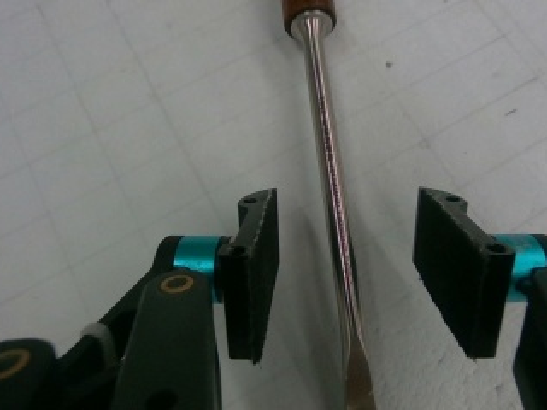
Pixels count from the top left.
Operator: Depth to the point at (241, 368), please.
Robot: approx. 108 mm
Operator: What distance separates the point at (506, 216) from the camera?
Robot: approx. 110 mm
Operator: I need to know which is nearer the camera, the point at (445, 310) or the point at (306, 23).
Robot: the point at (445, 310)
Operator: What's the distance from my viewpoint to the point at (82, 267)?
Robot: approx. 121 mm
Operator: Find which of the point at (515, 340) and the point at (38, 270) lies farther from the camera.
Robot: the point at (38, 270)
